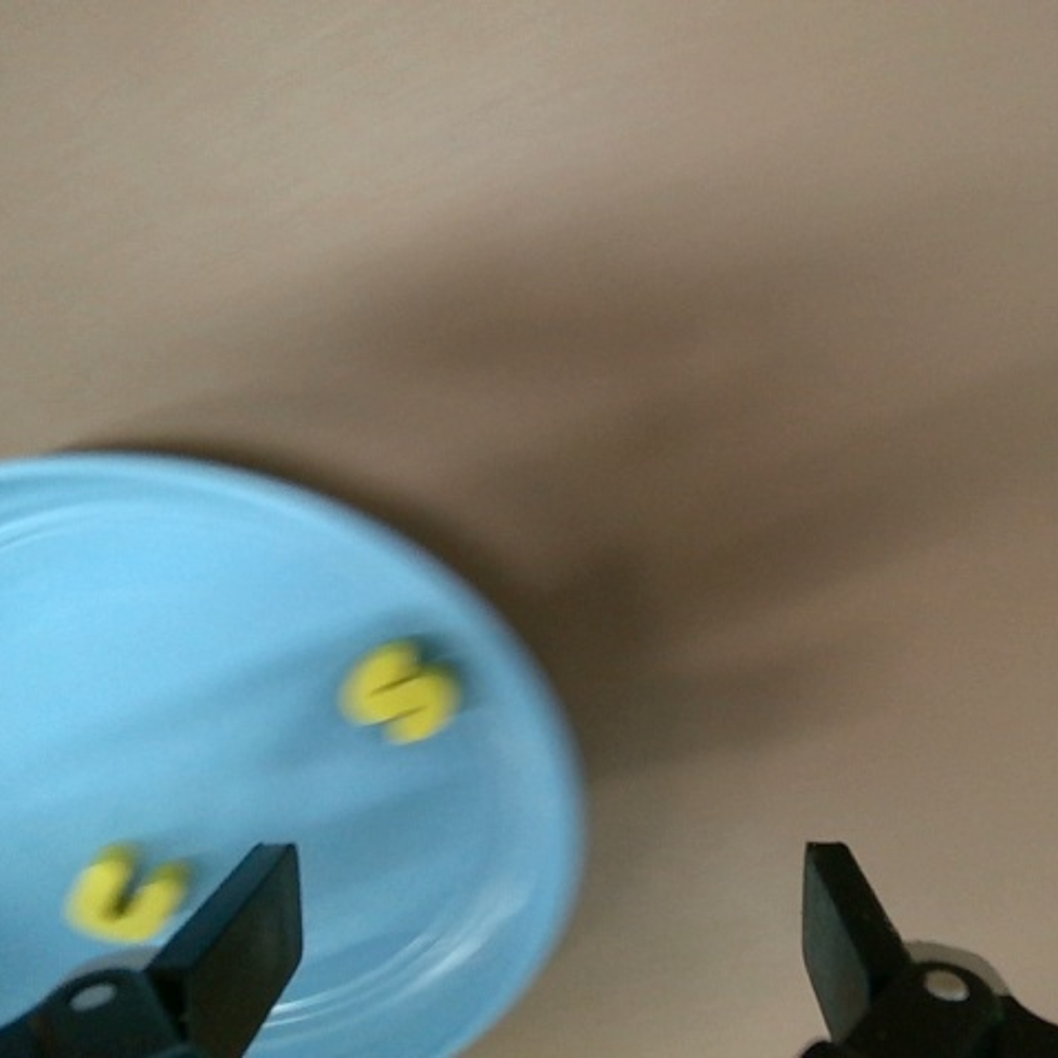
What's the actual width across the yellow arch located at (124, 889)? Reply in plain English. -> The yellow arch located at (124, 889) measures 25 mm across.
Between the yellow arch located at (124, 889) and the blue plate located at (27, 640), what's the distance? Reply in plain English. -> The Euclidean distance from the yellow arch located at (124, 889) to the blue plate located at (27, 640) measures 73 mm.
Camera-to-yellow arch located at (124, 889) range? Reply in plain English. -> The yellow arch located at (124, 889) is at a depth of 223 mm.
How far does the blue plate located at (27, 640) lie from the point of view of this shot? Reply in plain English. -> From the lens, the blue plate located at (27, 640) is about 198 mm away.
